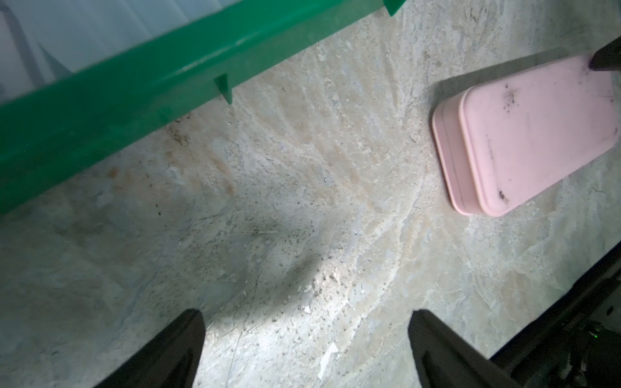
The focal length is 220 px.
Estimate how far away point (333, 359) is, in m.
0.14
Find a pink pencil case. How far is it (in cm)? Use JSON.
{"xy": [520, 130], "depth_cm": 16.0}
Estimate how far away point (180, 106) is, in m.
0.10
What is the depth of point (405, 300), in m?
0.16
